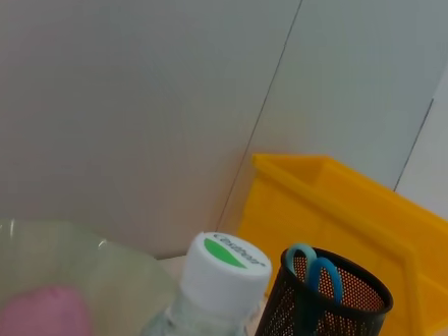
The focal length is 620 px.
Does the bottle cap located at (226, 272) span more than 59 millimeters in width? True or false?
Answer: False.
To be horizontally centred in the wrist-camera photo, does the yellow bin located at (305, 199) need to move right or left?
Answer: Left.
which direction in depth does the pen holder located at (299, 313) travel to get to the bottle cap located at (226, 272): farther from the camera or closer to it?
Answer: Closer.
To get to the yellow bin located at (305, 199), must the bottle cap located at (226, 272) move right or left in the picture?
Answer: Right.
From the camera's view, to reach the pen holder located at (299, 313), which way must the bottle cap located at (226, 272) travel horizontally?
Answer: Right.
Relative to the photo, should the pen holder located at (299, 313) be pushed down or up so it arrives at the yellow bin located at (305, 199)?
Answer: Up.
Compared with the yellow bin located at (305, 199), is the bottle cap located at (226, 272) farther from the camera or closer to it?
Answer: Closer.
